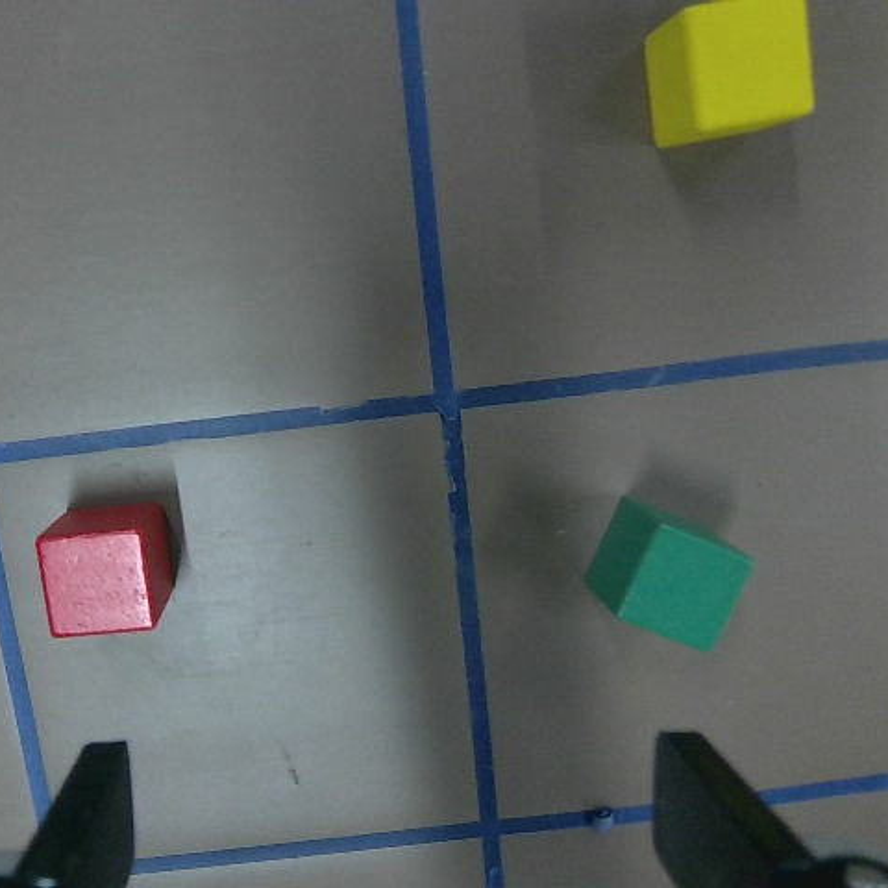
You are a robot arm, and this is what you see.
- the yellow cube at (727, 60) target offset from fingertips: right 155 millimeters / up 195 millimeters / forward 210 millimeters
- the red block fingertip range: 254 millimeters
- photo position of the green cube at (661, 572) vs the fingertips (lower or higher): higher
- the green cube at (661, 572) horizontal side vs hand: right
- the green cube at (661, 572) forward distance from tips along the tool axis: 228 millimeters
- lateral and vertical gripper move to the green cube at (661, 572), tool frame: right 143 millimeters / down 24 millimeters
